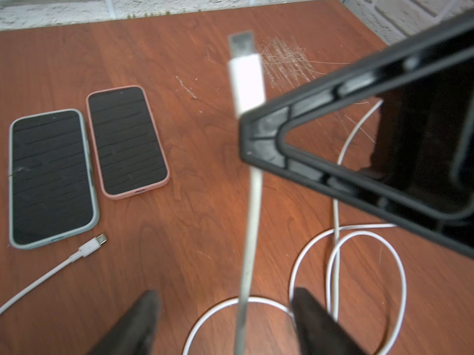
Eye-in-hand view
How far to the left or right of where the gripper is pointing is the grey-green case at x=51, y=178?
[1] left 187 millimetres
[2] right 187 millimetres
1
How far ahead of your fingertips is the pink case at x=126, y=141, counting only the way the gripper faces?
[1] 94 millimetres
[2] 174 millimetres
2
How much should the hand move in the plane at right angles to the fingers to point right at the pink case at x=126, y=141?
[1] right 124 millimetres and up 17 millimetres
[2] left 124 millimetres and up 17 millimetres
2
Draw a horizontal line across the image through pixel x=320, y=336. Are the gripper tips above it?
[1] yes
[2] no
1
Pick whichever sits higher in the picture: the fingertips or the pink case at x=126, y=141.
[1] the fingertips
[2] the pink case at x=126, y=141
2
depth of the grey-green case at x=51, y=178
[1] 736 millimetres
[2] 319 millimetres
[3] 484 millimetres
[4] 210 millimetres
4
